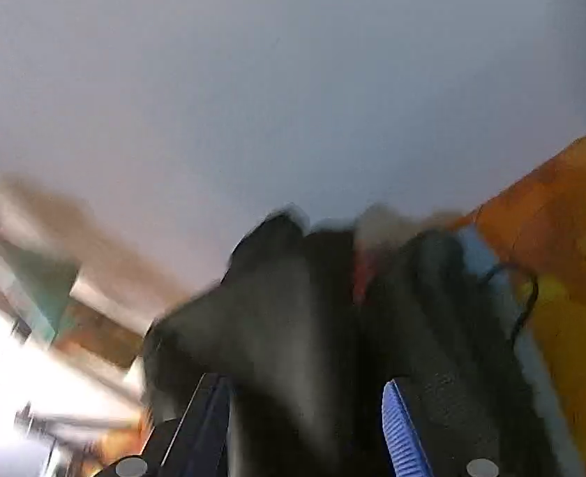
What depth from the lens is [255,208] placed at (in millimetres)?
404

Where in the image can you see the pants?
(285, 340)

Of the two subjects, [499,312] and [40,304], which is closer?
[499,312]

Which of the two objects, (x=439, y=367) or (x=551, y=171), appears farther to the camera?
(x=551, y=171)

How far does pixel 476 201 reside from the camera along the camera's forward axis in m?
0.41

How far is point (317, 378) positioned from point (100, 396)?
45.0 centimetres

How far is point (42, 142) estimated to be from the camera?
1.107 ft

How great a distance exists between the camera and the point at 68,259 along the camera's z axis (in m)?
0.37

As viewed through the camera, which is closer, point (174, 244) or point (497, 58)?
point (497, 58)

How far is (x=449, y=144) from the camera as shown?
1.208 feet

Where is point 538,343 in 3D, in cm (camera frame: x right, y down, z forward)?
(18.1, 7.3, 27.6)

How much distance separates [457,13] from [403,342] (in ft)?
0.82

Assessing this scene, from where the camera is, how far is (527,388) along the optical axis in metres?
0.23

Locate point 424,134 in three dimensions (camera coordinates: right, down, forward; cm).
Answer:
(11.4, -9.3, 36.2)

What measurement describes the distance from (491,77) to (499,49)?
0.088 feet

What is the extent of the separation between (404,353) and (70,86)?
317 mm

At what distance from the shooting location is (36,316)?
34.4cm

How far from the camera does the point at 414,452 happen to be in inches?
3.22
